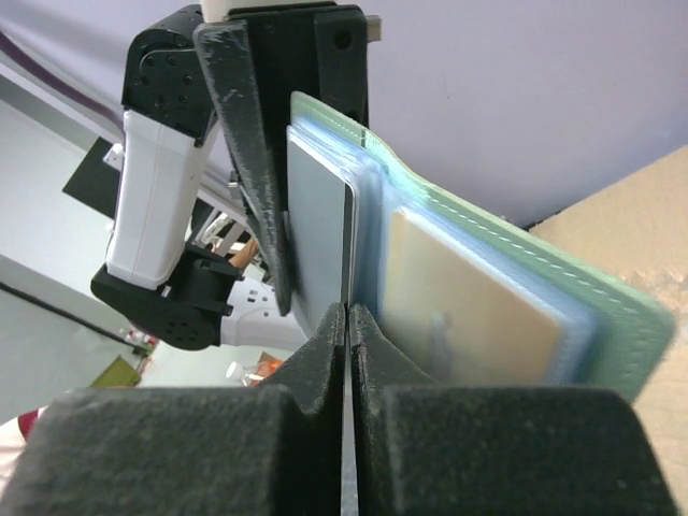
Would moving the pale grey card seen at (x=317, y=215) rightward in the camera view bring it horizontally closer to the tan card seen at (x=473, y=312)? Yes.
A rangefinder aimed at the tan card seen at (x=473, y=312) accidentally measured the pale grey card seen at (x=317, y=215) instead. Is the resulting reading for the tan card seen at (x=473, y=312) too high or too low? Too high.
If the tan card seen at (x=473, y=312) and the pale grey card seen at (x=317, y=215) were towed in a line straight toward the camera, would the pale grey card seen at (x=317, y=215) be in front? No.
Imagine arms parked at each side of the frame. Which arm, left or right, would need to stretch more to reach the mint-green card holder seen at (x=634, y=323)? Left.
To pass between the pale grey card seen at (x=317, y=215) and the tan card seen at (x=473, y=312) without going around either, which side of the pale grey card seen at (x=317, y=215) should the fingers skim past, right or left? Right.
